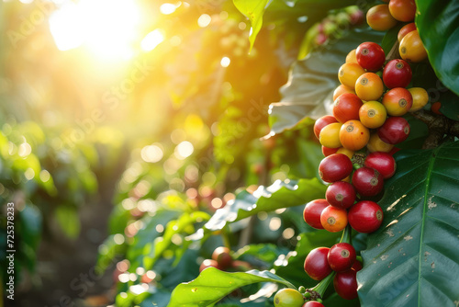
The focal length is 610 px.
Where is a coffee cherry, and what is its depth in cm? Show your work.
Pixel: (365, 216)
Edge pixels: (348, 218), (382, 214)
Apparent size = sqrt((382 - 348)^2 + (218 - 214)^2) = 34 px
Real size: about 1.5 cm
Depth = focal length * real size / apparent size = 610 * 1.5 / 34 = 26.9 cm
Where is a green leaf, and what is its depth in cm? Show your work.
Pixel: (263, 202)
Edge pixels: (189, 237), (320, 183)
Apparent size = sqrt((320 - 189)^2 + (237 - 183)^2) = 142 px
Real size: about 7.5 cm
Depth = focal length * real size / apparent size = 610 * 7.5 / 142 = 32.2 cm
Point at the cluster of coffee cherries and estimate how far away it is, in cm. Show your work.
Pixel: (359, 156)
Edge pixels: (337, 292), (381, 48)
Apparent size = sqrt((381 - 337)^2 + (292 - 48)^2) = 248 px
Real size: about 10.9 cm
Depth = focal length * real size / apparent size = 610 * 10.9 / 248 = 26.8 cm
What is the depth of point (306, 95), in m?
0.359
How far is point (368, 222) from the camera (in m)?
0.259
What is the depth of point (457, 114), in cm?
26.6
